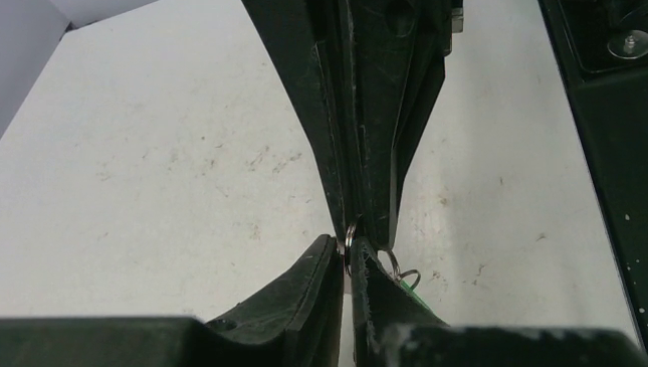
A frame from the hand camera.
(1) how much deeper in the frame is the spot at pixel (96,261) than the spot at pixel (561,261)
1: 154.7 centimeters 2: 16.8 centimeters 3: 73.8 centimeters 4: 35.2 centimeters
Solution: 2: 16.8 centimeters
(2) Guess how far the spot at pixel (90,15) is from the lens.
1: 81.0 centimeters 2: 128.3 centimeters 3: 51.1 centimeters 4: 32.3 centimeters
Solution: 1: 81.0 centimeters
(3) I'm wondering how far the spot at pixel (365,0) is from the spot at pixel (90,15).
1: 85.3 centimeters 2: 153.4 centimeters
Solution: 1: 85.3 centimeters
(4) Tell me how far into the scene the spot at pixel (604,219) sits, measured from the camera.
1: 14.2 centimeters 2: 7.9 centimeters 3: 25.7 centimeters
Solution: 3: 25.7 centimeters
(5) the spot at pixel (342,57) further than 7 centimeters from cam
1: No 2: Yes
Solution: 2: Yes
(6) Compute the depth of the spot at pixel (365,0) in camera coordinates.
1: 11.3 centimeters 2: 19.9 centimeters
Solution: 1: 11.3 centimeters
(7) Is the spot at pixel (207,199) less than 60 centimeters away from where the picture was taken?
1: No 2: Yes
Solution: 2: Yes
